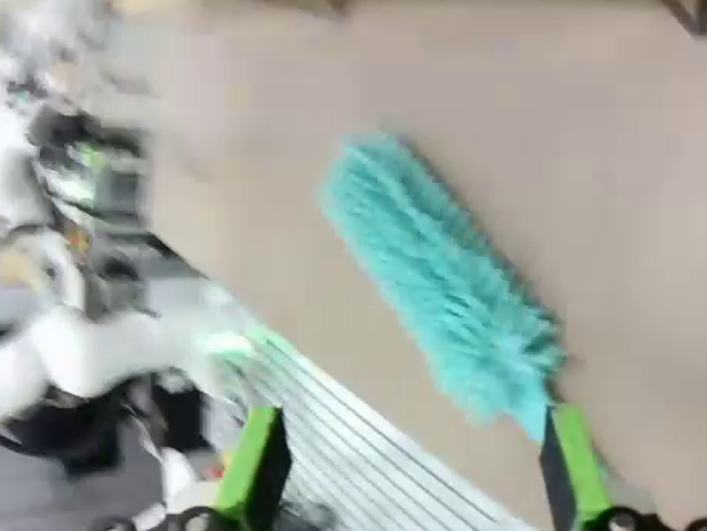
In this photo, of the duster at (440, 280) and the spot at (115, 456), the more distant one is the spot at (115, 456).
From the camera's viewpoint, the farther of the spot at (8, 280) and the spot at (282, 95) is the spot at (8, 280).
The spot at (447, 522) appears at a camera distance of 26.8 inches.
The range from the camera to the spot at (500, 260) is 17.2 inches.
